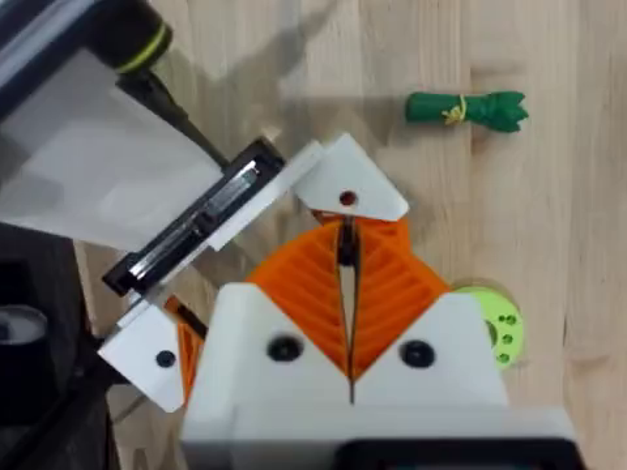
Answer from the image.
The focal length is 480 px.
**is the point at [508, 376] more distant from the lens than the leafy green vegetable at [465, 107]
Return JSON.**
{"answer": true}

**What distance separates the point at [591, 251] from the camera (centimeters)? Return JSON.**
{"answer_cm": 43.2}

**i need the depth for the point at [12, 18]
Use centimeters. Return JSON.**
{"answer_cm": 10.7}

**From the camera, how far is the point at [568, 71] (centimeters)? Return JSON.**
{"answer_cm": 39.4}

**what is distance of the point at [461, 424] to the camera
Use centimeters. Return JSON.**
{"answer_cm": 10.2}

**What's the camera's distance to the point at [218, 35] (centimeters)? Return JSON.**
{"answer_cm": 39.3}

